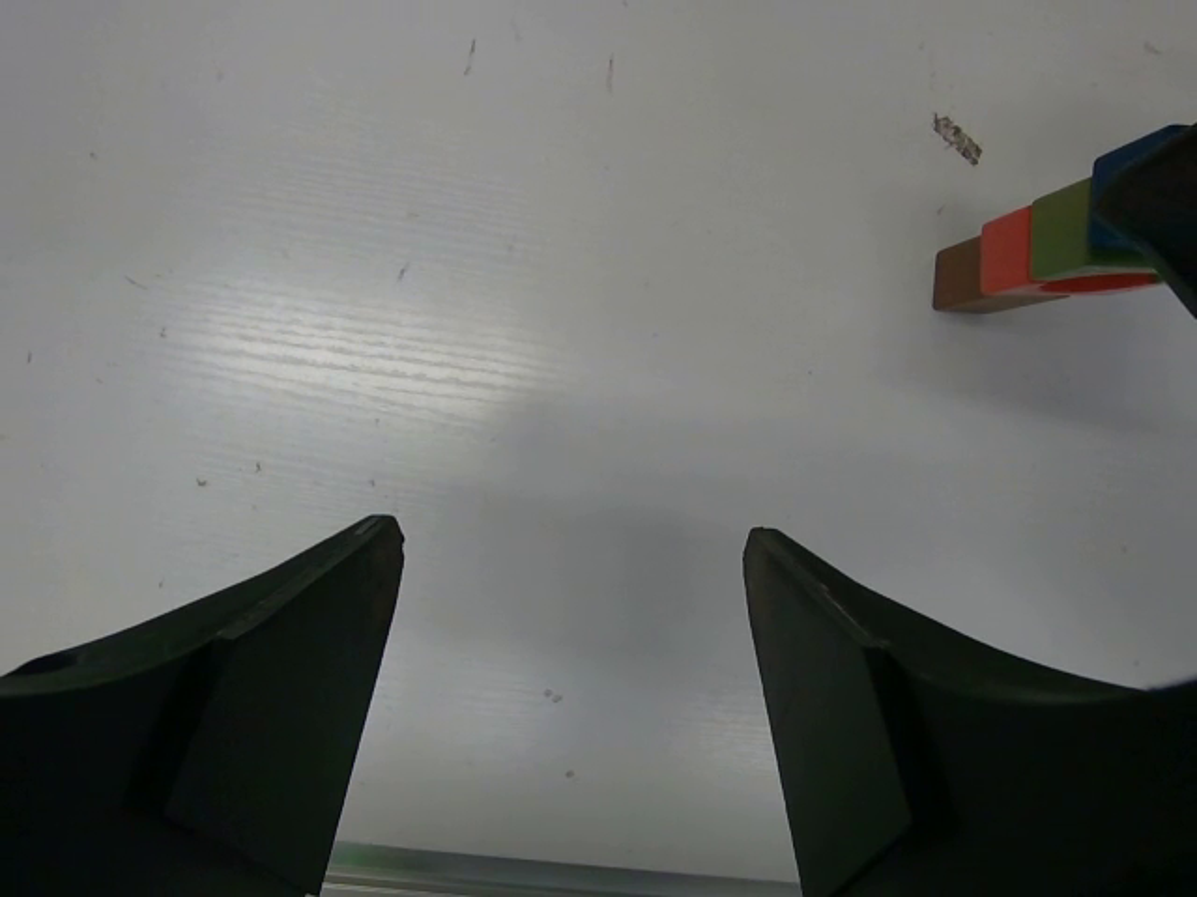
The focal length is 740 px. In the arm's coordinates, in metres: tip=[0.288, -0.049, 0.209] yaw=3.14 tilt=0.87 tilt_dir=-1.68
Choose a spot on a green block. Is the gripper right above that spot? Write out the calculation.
Green block: pixel (1061, 253)
Going straight down, the gripper lands at: (532, 483)
Offset right in the image ≈ 0.184 m
Offset up in the image ≈ 0.088 m
Image right, in the arm's axes = (cos(yaw), sin(yaw)) = (cos(3.14), sin(3.14)) = (-1.000, 0.002)
Image up, in the arm's axes = (-sin(yaw), cos(yaw)) = (-0.002, -1.000)
Move = offset right * image right + offset up * image up = 0.184 * (-1.000, 0.002) + 0.088 * (-0.002, -1.000) = (-0.184, -0.088) m
New position = tip + move = (0.288, -0.049) + (-0.184, -0.088) = (0.104, -0.137) m
Length of the move = sqrt((-0.184)^2 + (-0.088)^2) = 0.204 m
Lined up (within 0.02 m)? 0.204 >= 0.02, so no
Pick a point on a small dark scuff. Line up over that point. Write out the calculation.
Small dark scuff: pixel (954, 135)
Going straight down, the gripper lands at: (532, 483)
Offset right in the image ≈ 0.208 m
Offset up in the image ≈ 0.173 m
Image right, in the arm's axes = (cos(yaw), sin(yaw)) = (cos(3.14), sin(3.14)) = (-1.000, 0.002)
Image up, in the arm's axes = (-sin(yaw), cos(yaw)) = (-0.002, -1.000)
Move = offset right * image right + offset up * image up = 0.208 * (-1.000, 0.002) + 0.173 * (-0.002, -1.000) = (-0.208, -0.173) m
New position = tip + move = (0.288, -0.049) + (-0.208, -0.173) = (0.080, -0.222) m
Length of the move = sqrt((-0.208)^2 + (-0.173)^2) = 0.271 m
Lined up to begin with (within 0.02 m)? 0.271 >= 0.02, so no
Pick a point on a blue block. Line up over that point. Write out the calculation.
Blue block: pixel (1098, 238)
Going straight down, the gripper lands at: (532, 483)
Offset right in the image ≈ 0.184 m
Offset up in the image ≈ 0.089 m
Image right, in the arm's axes = (cos(yaw), sin(yaw)) = (cos(3.14), sin(3.14)) = (-1.000, 0.002)
Image up, in the arm's axes = (-sin(yaw), cos(yaw)) = (-0.002, -1.000)
Move = offset right * image right + offset up * image up = 0.184 * (-1.000, 0.002) + 0.089 * (-0.002, -1.000) = (-0.184, -0.089) m
New position = tip + move = (0.288, -0.049) + (-0.184, -0.089) = (0.104, -0.138) m
Length of the move = sqrt((-0.184)^2 + (-0.089)^2) = 0.204 m
Lined up to begin with (within 0.02 m)? 0.204 >= 0.02, so no
